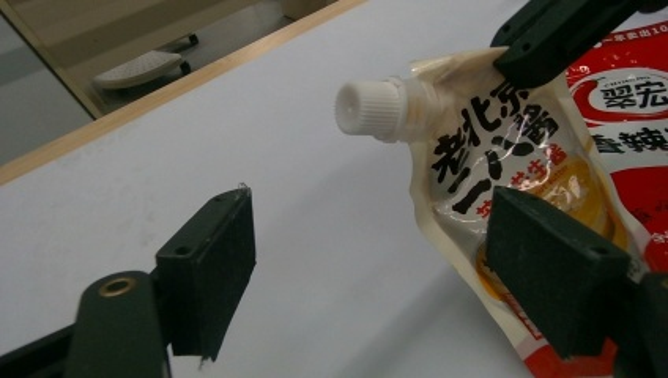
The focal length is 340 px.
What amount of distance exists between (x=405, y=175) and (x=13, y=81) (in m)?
1.339

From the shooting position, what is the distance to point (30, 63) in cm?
104.8

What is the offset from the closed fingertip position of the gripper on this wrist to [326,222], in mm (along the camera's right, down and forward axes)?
(-15, 16, 128)

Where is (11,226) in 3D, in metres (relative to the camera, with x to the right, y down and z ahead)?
(-0.282, 0.032, 0.297)

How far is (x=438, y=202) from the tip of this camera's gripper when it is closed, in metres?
0.040

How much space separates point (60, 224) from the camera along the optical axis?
288mm

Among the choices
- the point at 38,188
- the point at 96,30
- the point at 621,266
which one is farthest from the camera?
the point at 96,30

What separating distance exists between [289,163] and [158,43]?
125.9cm

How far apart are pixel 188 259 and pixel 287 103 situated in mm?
301

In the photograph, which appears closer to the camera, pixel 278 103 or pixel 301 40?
pixel 278 103

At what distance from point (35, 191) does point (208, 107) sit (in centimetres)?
18.1

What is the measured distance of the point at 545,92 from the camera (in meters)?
0.138

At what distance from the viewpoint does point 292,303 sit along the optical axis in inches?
8.14

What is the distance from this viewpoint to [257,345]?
0.635 ft

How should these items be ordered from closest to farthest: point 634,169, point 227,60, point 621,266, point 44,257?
point 621,266
point 634,169
point 44,257
point 227,60

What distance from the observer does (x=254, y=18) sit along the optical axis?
2073 millimetres

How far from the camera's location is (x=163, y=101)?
0.433 metres

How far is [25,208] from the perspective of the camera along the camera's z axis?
309mm

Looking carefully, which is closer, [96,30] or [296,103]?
[296,103]

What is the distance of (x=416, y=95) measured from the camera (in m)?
0.115

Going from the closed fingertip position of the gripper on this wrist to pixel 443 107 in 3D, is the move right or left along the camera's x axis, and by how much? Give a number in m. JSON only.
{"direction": "right", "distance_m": 0.030}

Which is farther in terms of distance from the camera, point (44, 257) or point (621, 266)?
point (44, 257)

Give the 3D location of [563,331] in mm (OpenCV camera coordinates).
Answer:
(48, 30, 72)

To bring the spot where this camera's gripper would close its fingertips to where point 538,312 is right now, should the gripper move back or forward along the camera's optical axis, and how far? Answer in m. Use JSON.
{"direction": "back", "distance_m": 0.034}

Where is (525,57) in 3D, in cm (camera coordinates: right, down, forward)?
(6.7, -4.6, 11.9)

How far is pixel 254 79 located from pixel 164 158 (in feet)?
0.449

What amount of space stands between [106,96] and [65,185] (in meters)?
1.704
